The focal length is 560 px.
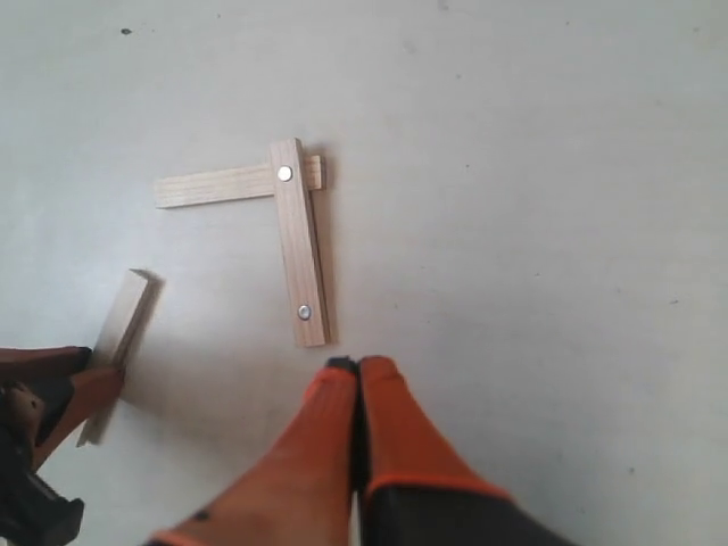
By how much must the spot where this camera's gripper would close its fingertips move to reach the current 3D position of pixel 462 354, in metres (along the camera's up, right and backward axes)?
(-0.019, 0.048, -0.147)

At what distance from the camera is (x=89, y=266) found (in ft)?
1.193

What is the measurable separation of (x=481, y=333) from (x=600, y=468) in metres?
0.074

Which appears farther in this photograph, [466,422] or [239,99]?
[239,99]

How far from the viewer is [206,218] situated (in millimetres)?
331

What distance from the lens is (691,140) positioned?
23.9cm

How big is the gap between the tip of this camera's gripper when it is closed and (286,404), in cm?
19.2

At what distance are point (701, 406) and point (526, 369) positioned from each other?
0.069 meters

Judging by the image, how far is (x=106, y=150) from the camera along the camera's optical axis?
367 millimetres

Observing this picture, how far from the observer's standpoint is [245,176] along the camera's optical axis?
317 mm

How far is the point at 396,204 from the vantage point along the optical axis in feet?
0.940

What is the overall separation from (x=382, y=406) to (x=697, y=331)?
192 mm

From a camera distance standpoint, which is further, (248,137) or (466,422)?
(248,137)

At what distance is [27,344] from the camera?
1.240ft

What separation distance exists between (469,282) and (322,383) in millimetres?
178

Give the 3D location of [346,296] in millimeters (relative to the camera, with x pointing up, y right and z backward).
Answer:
(-25, -8, -293)

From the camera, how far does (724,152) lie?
23.4 cm

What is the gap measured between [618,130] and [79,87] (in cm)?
33.6

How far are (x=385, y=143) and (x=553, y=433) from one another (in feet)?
0.526

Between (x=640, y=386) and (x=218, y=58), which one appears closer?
(x=640, y=386)

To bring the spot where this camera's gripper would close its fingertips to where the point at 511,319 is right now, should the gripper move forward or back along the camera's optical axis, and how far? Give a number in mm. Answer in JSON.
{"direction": "forward", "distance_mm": 140}

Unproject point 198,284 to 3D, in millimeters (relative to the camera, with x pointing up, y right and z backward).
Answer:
(-21, -96, -329)

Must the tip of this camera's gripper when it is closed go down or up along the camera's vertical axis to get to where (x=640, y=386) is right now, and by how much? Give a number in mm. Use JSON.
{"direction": "down", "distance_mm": 26}

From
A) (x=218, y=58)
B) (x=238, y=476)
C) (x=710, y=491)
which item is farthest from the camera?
(x=218, y=58)

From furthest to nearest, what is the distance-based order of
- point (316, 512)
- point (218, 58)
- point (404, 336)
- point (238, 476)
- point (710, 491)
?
point (218, 58), point (238, 476), point (404, 336), point (710, 491), point (316, 512)

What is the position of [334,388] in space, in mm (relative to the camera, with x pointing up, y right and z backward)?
(-25, -5, -100)

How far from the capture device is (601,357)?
244mm
